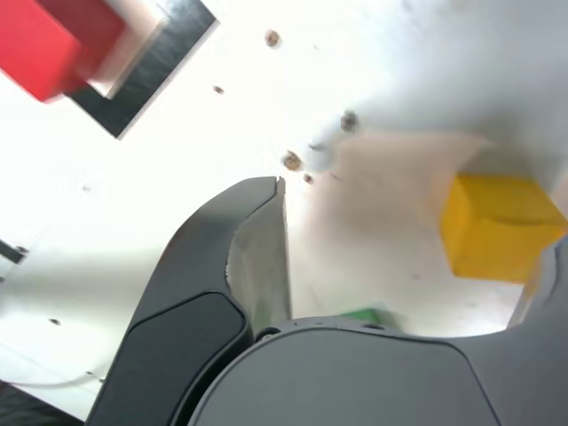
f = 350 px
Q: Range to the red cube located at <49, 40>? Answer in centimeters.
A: 13.8
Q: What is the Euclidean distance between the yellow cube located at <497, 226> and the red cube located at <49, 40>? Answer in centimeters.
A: 20.6
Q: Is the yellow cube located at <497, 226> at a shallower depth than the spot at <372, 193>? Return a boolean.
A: True
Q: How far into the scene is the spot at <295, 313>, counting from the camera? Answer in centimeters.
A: 28.2
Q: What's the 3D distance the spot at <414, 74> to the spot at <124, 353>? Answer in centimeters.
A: 16.2
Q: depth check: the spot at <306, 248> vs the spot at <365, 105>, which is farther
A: spot at <306, 248>
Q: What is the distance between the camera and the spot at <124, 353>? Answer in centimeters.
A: 6.5
